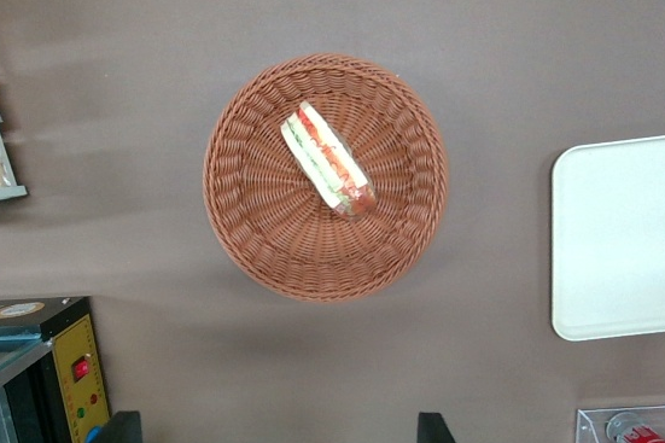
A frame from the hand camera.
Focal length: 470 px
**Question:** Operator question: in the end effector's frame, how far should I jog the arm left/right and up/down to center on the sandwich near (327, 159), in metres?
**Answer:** 0.024 metres to the right / 0.112 metres up.

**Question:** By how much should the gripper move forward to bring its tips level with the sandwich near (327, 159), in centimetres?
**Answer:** Around 36.6 centimetres.

